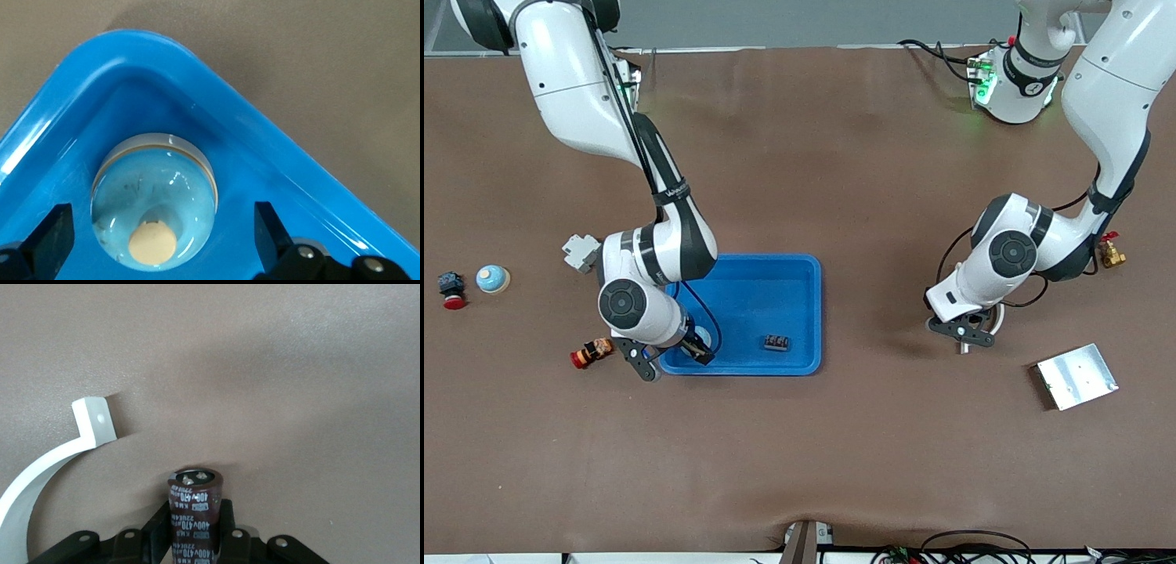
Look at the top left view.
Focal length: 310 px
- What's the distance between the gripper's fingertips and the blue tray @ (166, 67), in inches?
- 3.2 inches
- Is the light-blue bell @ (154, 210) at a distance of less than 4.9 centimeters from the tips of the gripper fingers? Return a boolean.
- true
